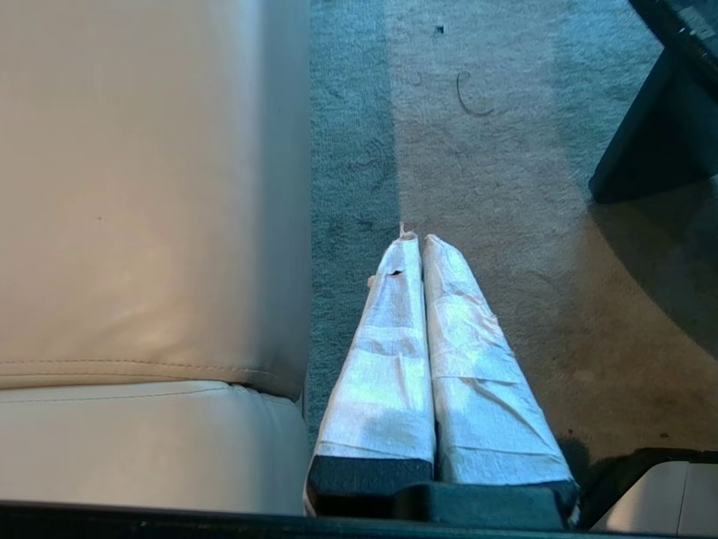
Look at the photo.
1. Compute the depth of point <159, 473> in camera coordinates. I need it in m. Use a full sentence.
In this image, the depth of point <159, 473> is roughly 0.237 m.
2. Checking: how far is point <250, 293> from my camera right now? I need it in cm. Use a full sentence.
Point <250, 293> sits 28.4 cm from the camera.
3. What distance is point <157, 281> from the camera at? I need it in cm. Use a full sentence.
Point <157, 281> sits 27.0 cm from the camera.
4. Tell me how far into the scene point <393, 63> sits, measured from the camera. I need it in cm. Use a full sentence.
Point <393, 63> is at a depth of 83.5 cm.
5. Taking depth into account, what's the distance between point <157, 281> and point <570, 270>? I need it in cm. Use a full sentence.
In the real scene, point <157, 281> and point <570, 270> are separated by 59.9 cm, point to point.
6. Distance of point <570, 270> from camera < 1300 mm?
Yes
